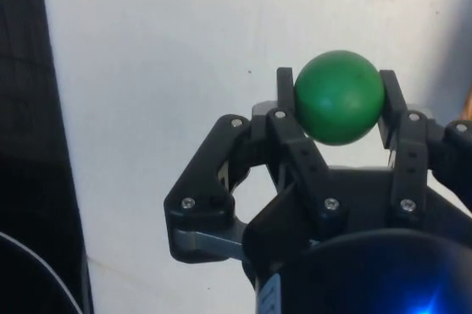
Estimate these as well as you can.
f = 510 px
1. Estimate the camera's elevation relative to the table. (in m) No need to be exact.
0.44 metres
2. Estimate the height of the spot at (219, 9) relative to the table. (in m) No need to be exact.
0.00 metres
